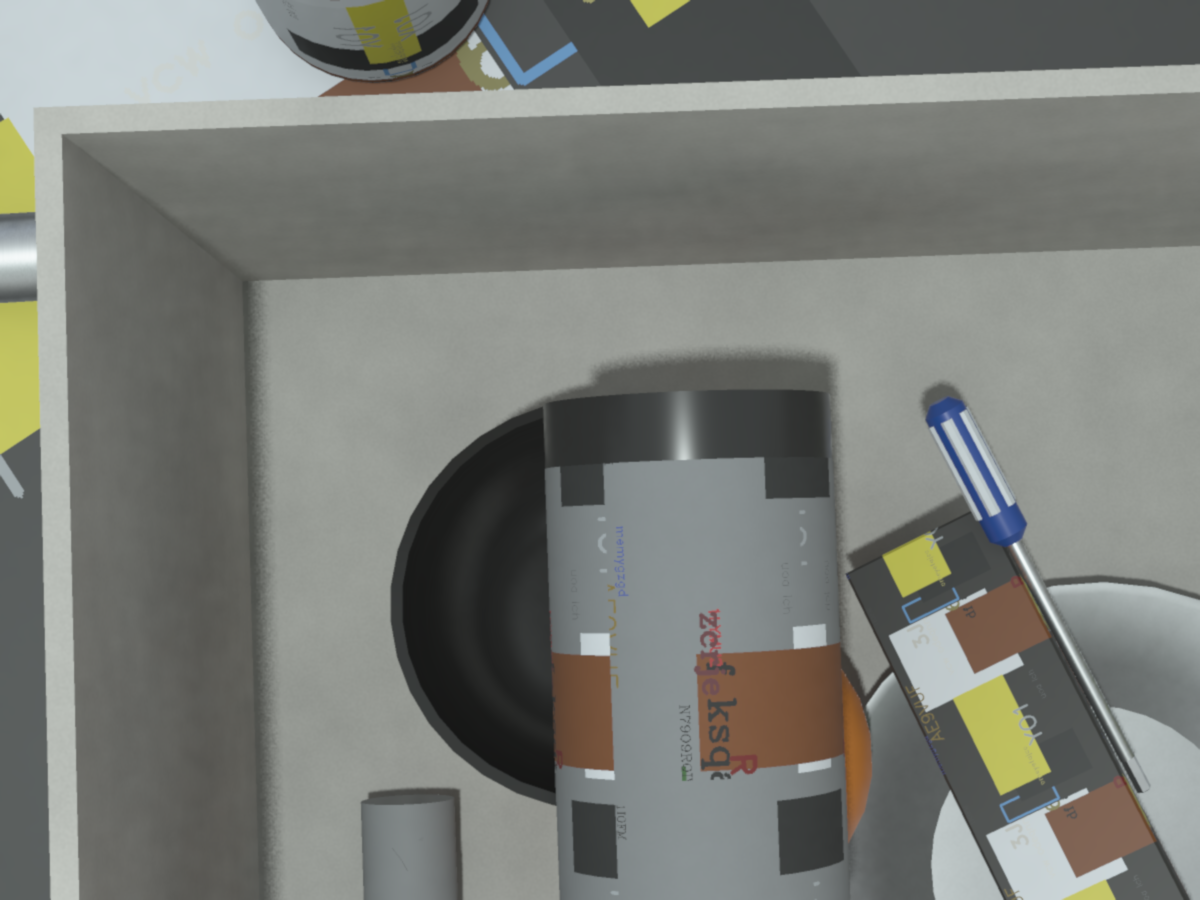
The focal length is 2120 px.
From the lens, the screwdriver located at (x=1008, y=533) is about 56.8cm away.
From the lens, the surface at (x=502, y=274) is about 64.4cm away.
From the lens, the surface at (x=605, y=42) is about 65.2cm away.
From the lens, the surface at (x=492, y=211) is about 53.7cm away.
